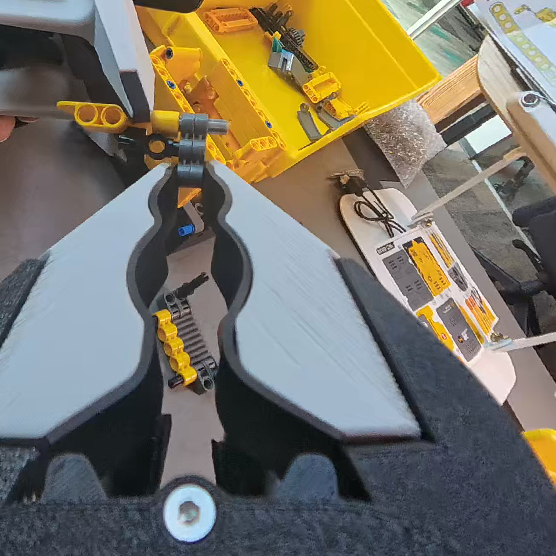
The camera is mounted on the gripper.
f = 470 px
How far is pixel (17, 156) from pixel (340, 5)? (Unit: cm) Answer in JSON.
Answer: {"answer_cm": 44.6}
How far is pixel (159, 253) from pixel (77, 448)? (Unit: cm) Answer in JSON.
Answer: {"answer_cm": 4.7}
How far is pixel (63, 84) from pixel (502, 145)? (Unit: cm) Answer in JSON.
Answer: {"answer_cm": 422.4}
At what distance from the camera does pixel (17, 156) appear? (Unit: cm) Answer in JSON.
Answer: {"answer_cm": 22.2}
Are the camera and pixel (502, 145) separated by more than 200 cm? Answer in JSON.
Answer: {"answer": true}
